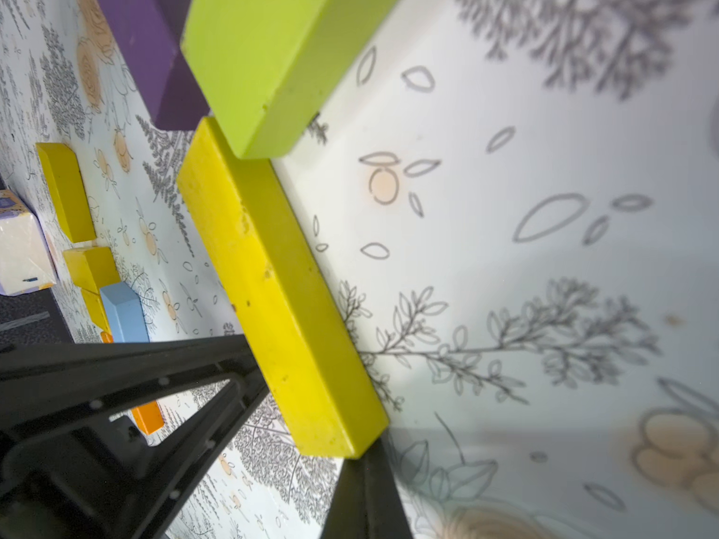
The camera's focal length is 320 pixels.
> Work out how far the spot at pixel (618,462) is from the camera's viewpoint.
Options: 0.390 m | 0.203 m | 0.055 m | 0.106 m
0.055 m
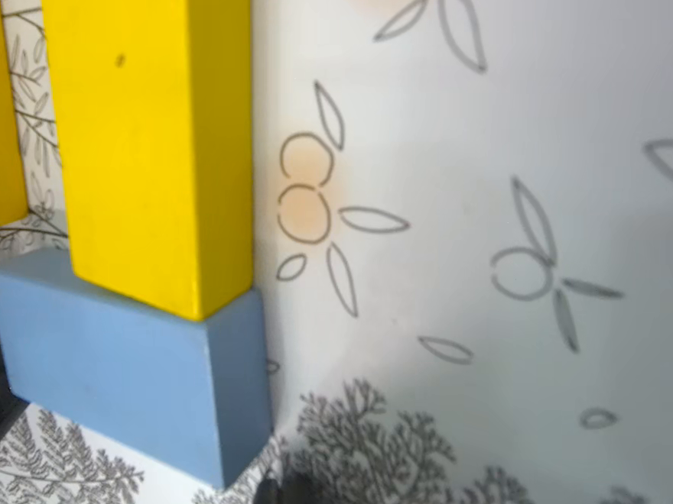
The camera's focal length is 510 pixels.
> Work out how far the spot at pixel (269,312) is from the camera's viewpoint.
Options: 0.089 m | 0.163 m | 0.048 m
0.089 m
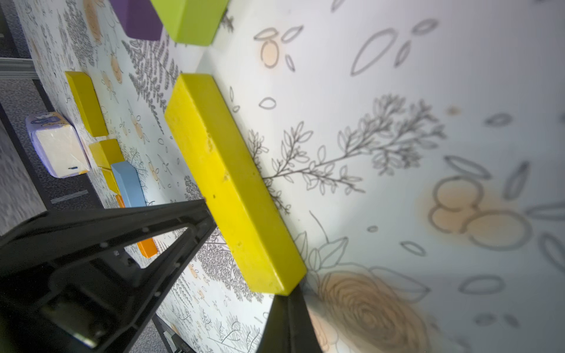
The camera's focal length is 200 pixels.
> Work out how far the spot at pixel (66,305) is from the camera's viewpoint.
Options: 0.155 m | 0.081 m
0.081 m
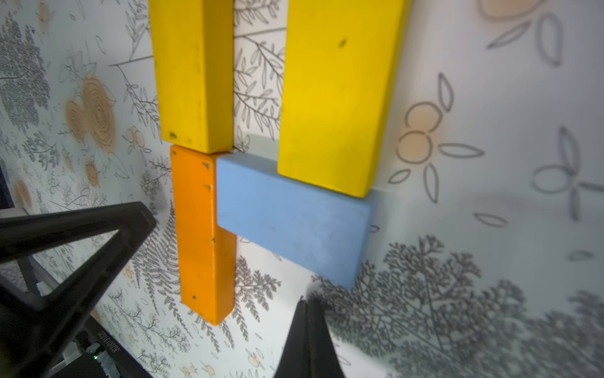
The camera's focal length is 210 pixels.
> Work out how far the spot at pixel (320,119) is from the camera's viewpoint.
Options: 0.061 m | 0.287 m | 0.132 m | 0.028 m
0.061 m
